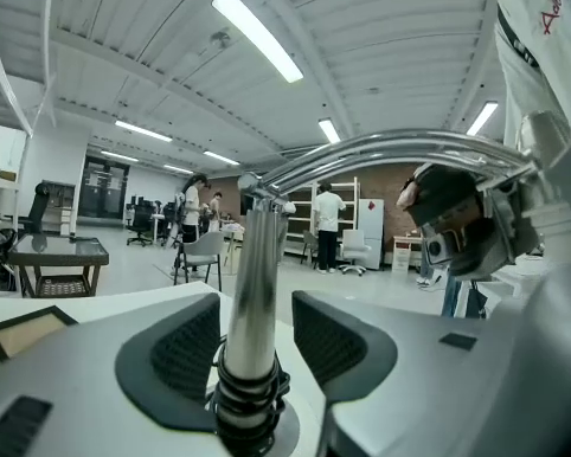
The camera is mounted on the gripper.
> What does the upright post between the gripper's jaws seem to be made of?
Shiny metal
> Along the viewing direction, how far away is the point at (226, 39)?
The distance from the camera to the point at (226, 39) is 0.96 m.
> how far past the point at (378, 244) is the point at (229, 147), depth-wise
Compared with the point at (378, 244), the point at (229, 147) is farther from the lens by 0.73 m.
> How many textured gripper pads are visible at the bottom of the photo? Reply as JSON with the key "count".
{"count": 2}
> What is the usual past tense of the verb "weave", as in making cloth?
Wove
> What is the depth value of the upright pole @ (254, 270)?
The upright pole @ (254, 270) has a depth from the camera of 0.11 m.
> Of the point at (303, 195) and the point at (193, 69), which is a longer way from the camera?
In terms of distance to the camera, between the point at (303, 195) and the point at (193, 69) the larger belongs to the point at (303, 195).
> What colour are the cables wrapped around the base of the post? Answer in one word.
Black
